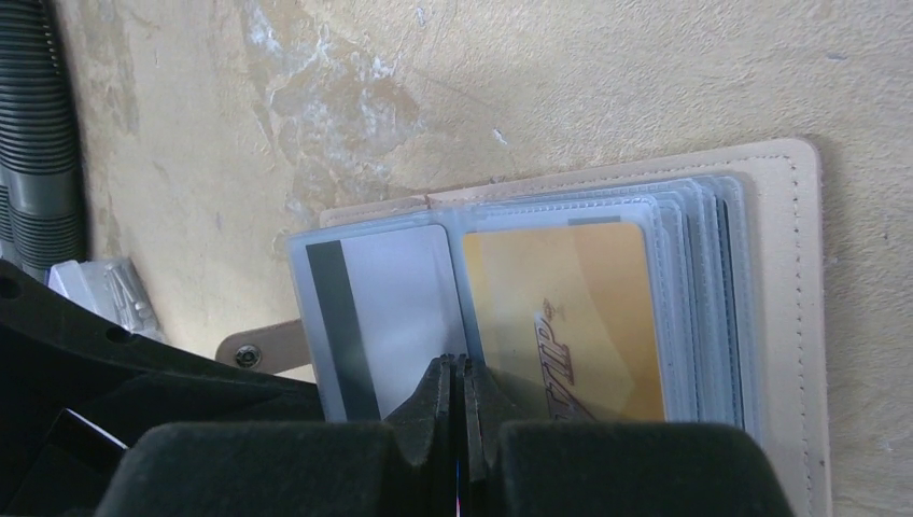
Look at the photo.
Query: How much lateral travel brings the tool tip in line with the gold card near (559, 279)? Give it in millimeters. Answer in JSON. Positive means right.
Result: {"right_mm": 24}
